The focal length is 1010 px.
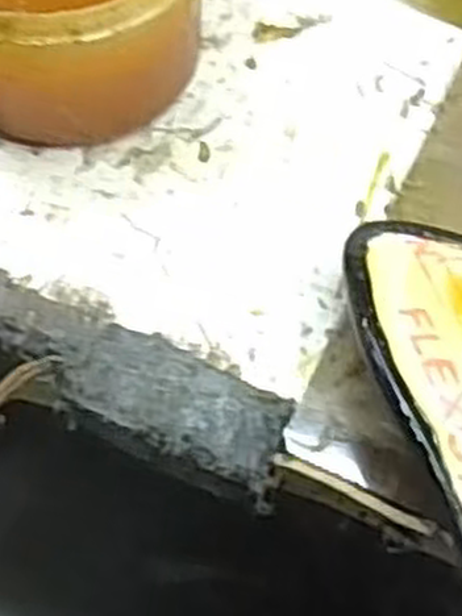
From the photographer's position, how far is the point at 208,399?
0.362 metres

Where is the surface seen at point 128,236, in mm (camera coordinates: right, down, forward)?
(-41, -29, 407)

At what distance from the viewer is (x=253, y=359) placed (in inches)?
15.06

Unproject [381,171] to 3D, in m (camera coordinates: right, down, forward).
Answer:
(0.062, -0.057, 0.418)

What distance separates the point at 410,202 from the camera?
405 millimetres

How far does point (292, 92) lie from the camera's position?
0.438 metres

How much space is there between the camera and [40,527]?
1.992ft

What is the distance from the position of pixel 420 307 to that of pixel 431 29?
0.166 meters

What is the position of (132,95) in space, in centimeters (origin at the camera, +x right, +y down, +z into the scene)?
(-4.2, -9.0, 42.1)

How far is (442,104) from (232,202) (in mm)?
101

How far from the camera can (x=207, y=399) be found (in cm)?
36.2

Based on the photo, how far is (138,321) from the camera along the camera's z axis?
0.390 metres

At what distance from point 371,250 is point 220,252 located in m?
0.067

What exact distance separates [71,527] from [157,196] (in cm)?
27.0

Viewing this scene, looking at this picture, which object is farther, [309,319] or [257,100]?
[257,100]

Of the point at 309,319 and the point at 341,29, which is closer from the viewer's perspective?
the point at 309,319

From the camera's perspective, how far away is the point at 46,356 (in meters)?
0.387

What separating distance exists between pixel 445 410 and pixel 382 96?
0.168 metres

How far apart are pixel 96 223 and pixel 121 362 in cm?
6.9

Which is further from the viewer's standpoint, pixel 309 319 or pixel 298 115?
pixel 298 115

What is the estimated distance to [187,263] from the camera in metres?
0.402
